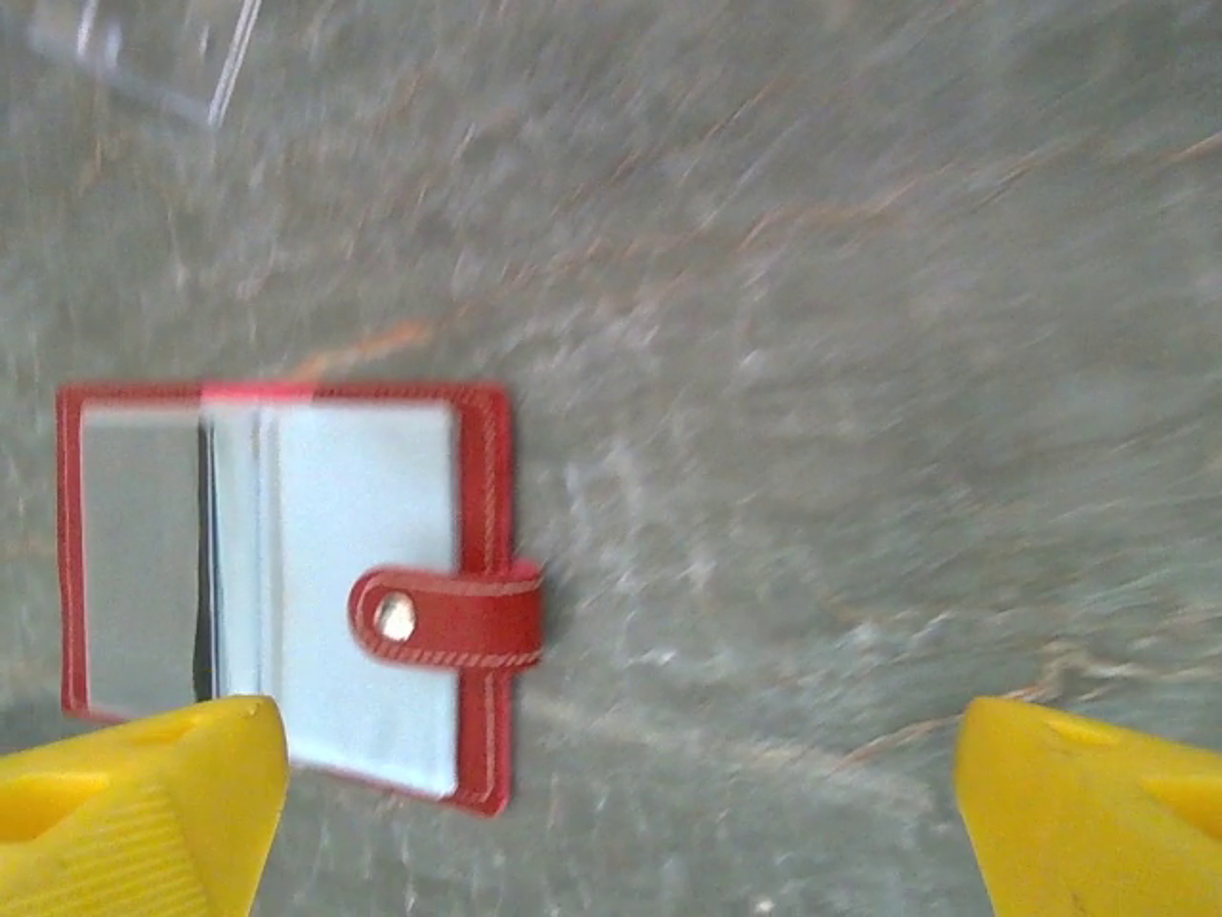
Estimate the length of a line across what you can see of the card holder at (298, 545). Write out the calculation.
Actual span ≈ 10.0 cm
Edge pixels: (300, 386), (300, 763)
Span in pixels = 763 − 386 = 377 px
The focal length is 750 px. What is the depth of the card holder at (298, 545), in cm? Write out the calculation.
Depth = focal length × actual span ÷ span in pixels = 750 × 10.0 ÷ 377 = 19.9 cm
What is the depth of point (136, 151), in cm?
22.3
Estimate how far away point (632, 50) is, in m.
0.162
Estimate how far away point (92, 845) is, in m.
0.061
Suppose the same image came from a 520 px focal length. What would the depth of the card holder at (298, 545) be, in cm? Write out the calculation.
Depth = focal length × actual span ÷ span in pixels = 520 × 10.0 ÷ 377 = 13.8 cm
